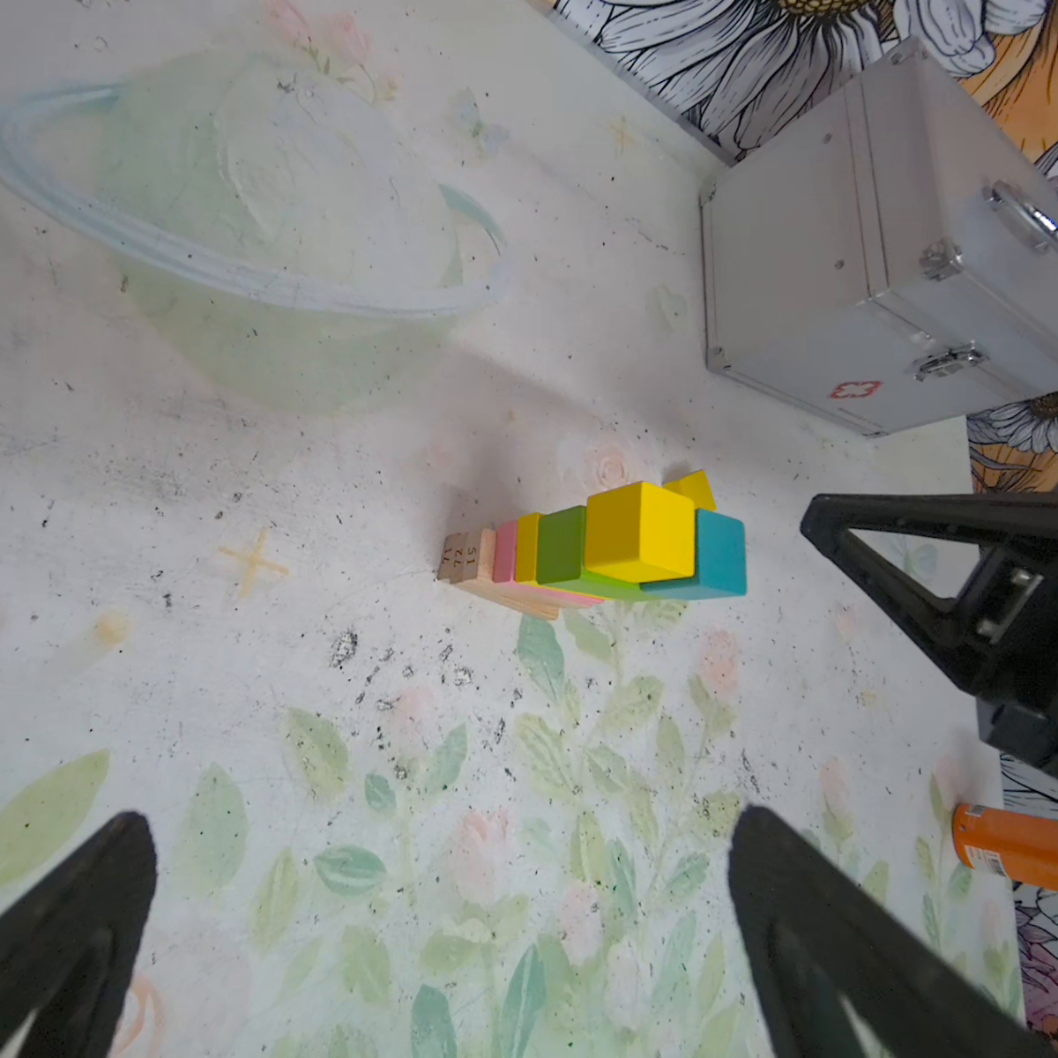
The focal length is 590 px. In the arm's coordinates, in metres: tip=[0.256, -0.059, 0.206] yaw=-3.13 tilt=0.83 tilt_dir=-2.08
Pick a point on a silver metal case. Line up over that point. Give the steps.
Silver metal case: pixel (893, 257)
Spot straight below the gripper: (224, 732)
Error right in the picture ≈ 0.355 m
Error up in the picture ≈ 0.253 m
Picture right, in the arm's axes = (cos(yaw), sin(yaw)) = (cos(-3.13), sin(-3.13)) = (-1.000, -0.012)
Picture up, in the arm's axes = (-sin(yaw), cos(yaw)) = (0.012, -1.000)
Move = error right × picture right + error up × picture up = 0.355 × (-1.000, -0.012) + 0.253 × (0.012, -1.000) = (-0.352, -0.257) m
New position = tip + move = (0.256, -0.059) + (-0.352, -0.257) = (-0.096, -0.316) m
Length of the move = √((-0.352)² + (-0.257)²) = 0.436 m
Lined up before the move (within 0.02 m)? 0.436 ≥ 0.02, so no
